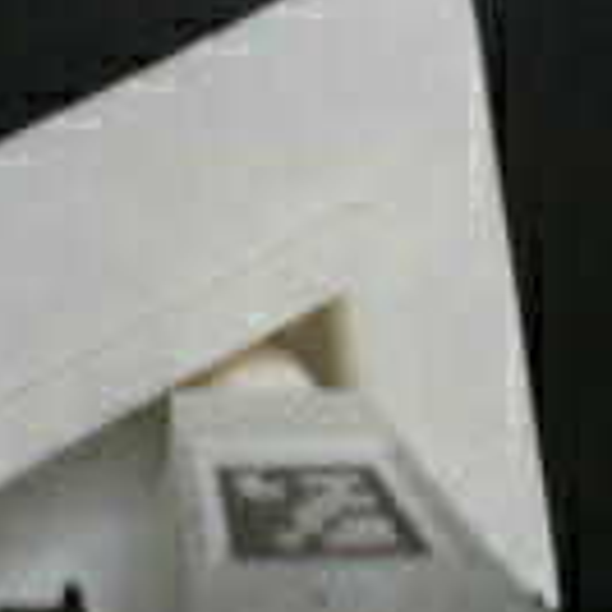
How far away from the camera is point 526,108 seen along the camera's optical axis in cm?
14.6

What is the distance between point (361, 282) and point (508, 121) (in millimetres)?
50

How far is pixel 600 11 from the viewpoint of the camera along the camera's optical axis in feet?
0.486

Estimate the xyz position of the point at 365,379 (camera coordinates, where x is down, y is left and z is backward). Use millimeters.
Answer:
(6, -9, -112)

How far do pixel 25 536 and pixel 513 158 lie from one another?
0.101 m

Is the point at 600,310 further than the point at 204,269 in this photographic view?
Yes

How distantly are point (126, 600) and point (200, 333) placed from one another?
42mm

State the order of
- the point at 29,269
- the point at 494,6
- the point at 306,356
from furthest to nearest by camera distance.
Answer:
the point at 494,6 → the point at 306,356 → the point at 29,269

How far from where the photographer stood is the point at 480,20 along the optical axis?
0.143 m

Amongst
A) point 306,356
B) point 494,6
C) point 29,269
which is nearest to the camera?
point 29,269

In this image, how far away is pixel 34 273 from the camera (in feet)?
0.334

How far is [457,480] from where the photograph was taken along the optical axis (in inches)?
4.58

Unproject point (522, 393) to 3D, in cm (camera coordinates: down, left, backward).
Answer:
(0.8, -3.4, -11.8)

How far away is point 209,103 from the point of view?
0.105 meters

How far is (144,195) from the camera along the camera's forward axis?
0.104 meters

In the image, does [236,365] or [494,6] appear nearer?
[236,365]

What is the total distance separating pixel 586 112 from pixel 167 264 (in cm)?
9.0

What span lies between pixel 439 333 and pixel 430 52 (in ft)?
0.079

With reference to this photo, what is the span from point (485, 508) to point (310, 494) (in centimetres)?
4.6

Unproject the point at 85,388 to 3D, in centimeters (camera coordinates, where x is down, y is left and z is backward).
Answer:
(0.7, 3.2, -10.5)

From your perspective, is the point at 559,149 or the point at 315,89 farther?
the point at 559,149

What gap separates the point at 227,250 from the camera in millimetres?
107

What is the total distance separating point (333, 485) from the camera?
83 mm
